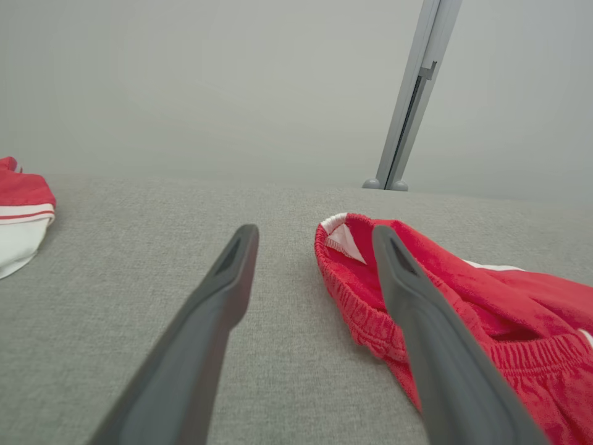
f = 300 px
Determine whether the spot at <228, 418> is located at a distance greater than 80 millimeters from the camera. Write 1 for yes and 0 for no.
Answer: 1
How far is the spot at <62, 371> located from the spot at <375, 399>? Tell me briefly.
Answer: roughly 173 millimeters
How far away from the viewer does the spot at <90, 306> sit? Tell me briefly.
Answer: 207 millimeters from the camera.
Give me the range from the camera to the spot at <517, 194>. Tell me briefly.
Answer: 724 millimeters.
The spot at <330, 116> and the spot at <375, 399>: which of them is farther from the lens? Tell me briefly.
Answer: I'd go with the spot at <330, 116>.
